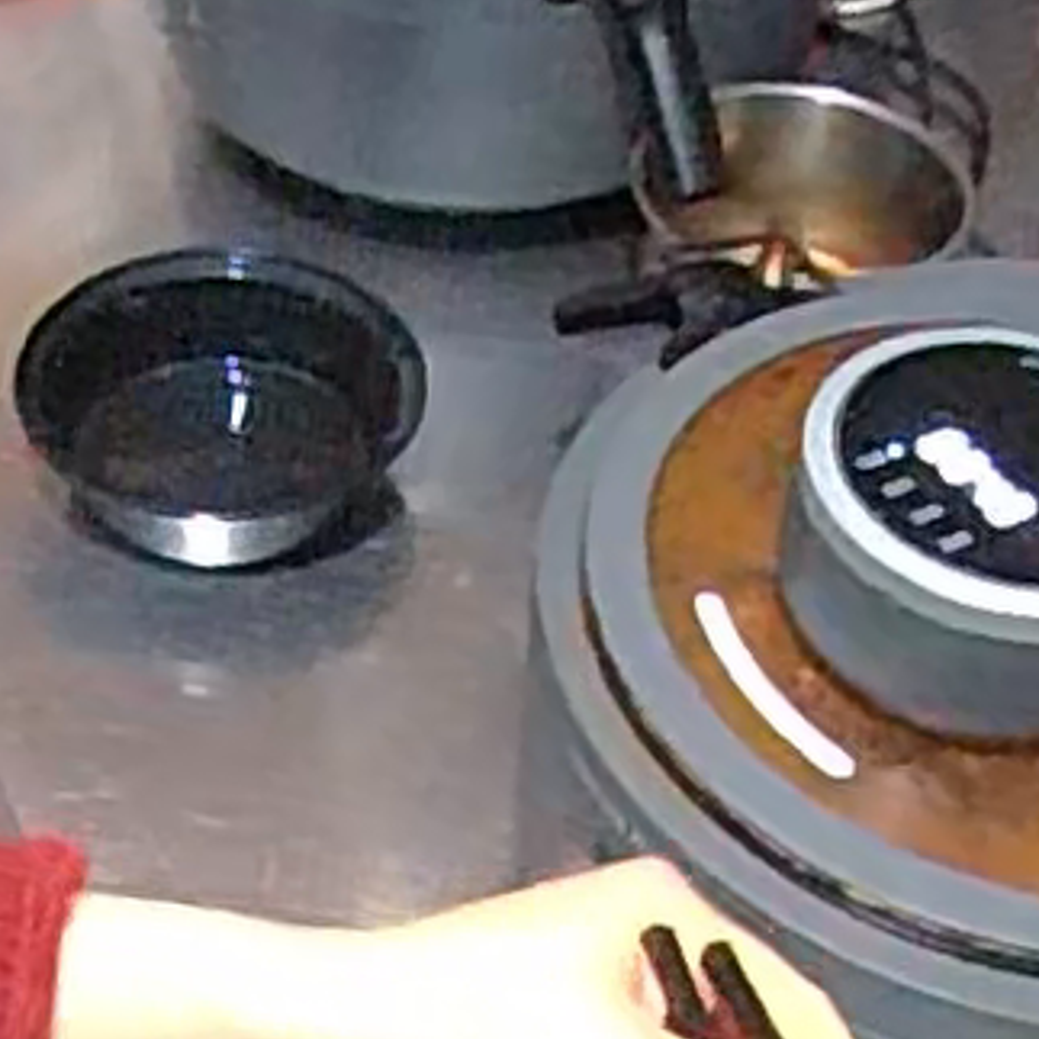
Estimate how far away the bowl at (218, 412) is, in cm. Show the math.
Opposite edges: (12, 404), (426, 404)
Real size: about 17.9 cm
Apparent size = 426 - 12 = 414 px
Focal length: about 2030 px
Distance = focal length * real size / apparent size = 2030 * 17.9 / 414 = 87.8 cm
